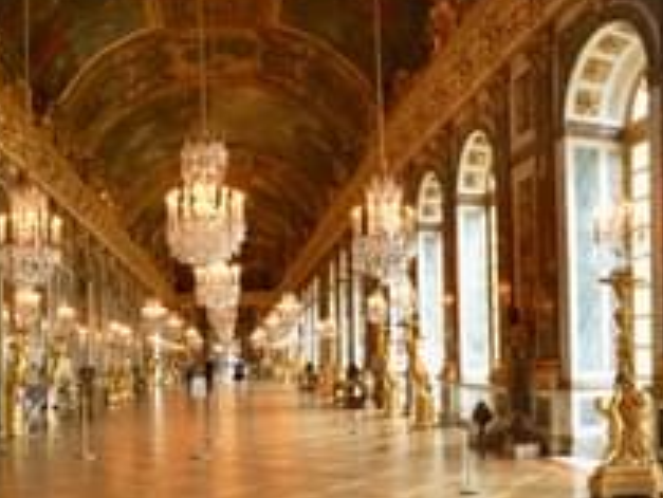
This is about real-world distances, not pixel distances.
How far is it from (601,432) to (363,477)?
378 cm

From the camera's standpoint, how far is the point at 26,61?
2664 cm

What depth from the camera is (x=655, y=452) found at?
42.7 feet

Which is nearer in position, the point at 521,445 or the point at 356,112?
the point at 521,445

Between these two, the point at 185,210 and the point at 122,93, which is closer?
the point at 185,210

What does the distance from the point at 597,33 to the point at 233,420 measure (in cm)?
1481

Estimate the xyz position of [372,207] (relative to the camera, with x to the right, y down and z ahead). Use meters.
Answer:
(0.61, -0.64, 19.16)

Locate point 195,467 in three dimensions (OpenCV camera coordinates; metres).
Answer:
(-1.74, 2.78, 15.44)

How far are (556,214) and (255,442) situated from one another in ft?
21.9

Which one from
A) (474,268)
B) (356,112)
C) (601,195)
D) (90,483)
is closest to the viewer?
(90,483)

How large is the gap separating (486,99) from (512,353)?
444cm

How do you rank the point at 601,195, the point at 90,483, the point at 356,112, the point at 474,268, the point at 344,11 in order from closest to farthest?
the point at 90,483, the point at 601,195, the point at 474,268, the point at 344,11, the point at 356,112

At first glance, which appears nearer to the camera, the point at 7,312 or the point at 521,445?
the point at 521,445

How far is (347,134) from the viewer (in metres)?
37.6

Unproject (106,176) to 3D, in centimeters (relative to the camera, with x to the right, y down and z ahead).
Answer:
(-810, -261, 4337)

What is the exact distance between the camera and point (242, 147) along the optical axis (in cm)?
4953

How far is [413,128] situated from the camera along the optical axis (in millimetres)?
26809

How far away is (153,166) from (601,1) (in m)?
36.4

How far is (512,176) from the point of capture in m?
18.2

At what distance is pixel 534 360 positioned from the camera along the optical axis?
56.4ft

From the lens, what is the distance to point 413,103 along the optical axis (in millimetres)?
26304

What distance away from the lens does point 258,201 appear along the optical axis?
211 feet

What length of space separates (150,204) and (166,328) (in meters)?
7.13
